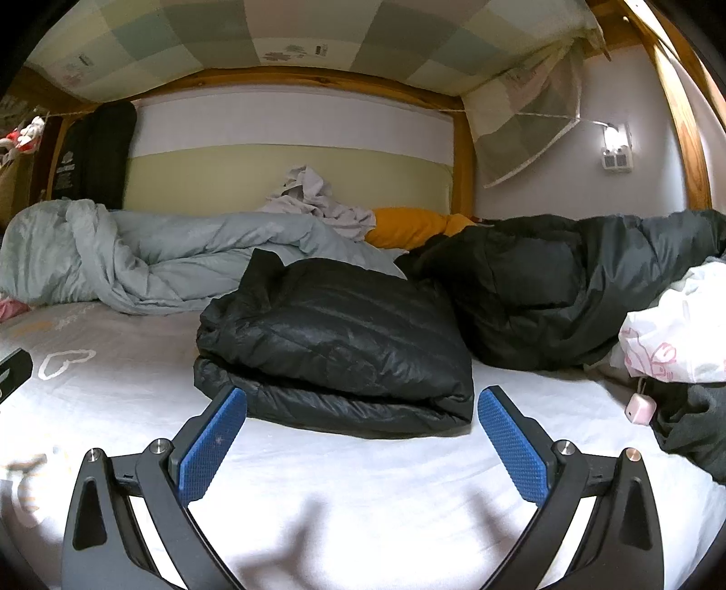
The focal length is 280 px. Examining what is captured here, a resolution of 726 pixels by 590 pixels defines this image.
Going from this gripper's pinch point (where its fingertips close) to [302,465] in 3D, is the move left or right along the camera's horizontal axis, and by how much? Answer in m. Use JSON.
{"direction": "left", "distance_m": 0.049}

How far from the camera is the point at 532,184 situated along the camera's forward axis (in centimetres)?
76.2

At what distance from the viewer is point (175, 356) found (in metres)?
0.359

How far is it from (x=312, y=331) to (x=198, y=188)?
998mm

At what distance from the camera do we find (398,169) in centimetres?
106.5

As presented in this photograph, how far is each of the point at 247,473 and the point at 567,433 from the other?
0.986ft

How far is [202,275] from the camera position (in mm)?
604

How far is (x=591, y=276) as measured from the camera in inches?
10.28

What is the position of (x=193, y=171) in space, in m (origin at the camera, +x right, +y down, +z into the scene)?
(-0.660, -0.525, 0.856)

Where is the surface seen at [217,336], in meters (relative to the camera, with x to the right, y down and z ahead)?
(-0.137, 0.029, 0.238)

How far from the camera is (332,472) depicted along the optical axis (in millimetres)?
189

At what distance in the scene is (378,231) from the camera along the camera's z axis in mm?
915

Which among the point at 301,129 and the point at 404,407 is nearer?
the point at 404,407

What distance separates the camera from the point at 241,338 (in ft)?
0.757

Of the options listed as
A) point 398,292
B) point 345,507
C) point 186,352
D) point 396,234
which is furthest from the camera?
point 396,234

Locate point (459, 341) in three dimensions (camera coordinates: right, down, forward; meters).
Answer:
(0.100, 0.037, 0.273)

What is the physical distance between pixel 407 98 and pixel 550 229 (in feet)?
2.940

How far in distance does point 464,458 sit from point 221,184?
1.112m

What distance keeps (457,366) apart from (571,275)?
0.229 meters

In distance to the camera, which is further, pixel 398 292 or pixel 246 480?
pixel 398 292

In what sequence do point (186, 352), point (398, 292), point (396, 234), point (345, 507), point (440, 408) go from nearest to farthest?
1. point (345, 507)
2. point (440, 408)
3. point (398, 292)
4. point (186, 352)
5. point (396, 234)

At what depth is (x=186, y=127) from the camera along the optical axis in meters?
0.793

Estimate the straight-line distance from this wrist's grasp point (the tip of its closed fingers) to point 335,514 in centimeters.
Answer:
10.6

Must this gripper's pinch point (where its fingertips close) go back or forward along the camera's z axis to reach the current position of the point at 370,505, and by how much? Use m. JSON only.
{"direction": "forward", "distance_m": 0.027}

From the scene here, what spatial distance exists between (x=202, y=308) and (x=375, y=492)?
57.5 cm

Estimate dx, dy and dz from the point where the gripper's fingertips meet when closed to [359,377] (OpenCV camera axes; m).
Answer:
(-0.004, 0.022, 0.094)

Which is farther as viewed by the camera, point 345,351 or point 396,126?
point 396,126
